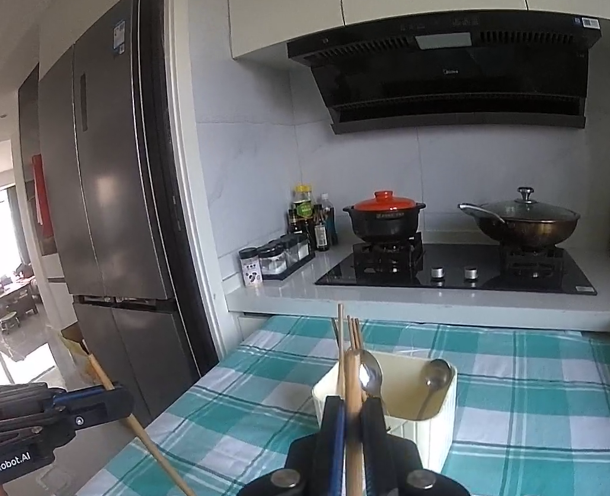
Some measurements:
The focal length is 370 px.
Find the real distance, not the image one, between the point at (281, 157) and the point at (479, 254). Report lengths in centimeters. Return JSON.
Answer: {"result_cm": 77.2}
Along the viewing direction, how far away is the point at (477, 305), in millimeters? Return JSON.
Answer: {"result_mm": 719}
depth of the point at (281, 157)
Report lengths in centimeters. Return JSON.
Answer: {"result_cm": 132.9}
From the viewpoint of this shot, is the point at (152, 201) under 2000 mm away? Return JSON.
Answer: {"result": true}
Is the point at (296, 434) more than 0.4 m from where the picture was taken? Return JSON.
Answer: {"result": true}
